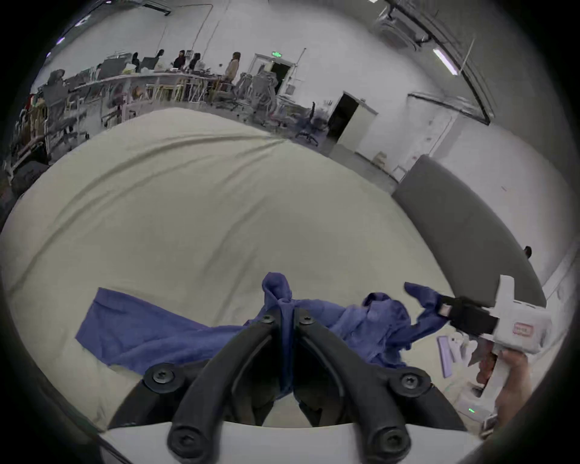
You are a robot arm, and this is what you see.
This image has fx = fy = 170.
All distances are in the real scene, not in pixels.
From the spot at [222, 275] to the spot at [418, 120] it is eight thousand seven hundred eighty-six millimetres.
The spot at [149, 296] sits one hundred ninety-three millimetres from the camera.
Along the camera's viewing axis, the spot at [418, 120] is four thousand nine hundred forty millimetres out.
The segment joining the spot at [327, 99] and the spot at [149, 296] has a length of seven thousand one hundred twenty-six millimetres.
